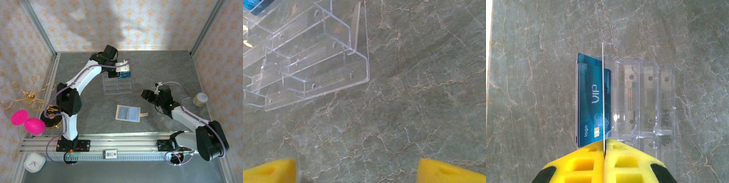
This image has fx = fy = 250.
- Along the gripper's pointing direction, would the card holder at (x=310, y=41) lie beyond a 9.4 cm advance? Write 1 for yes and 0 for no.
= 1
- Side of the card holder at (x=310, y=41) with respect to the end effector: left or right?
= left
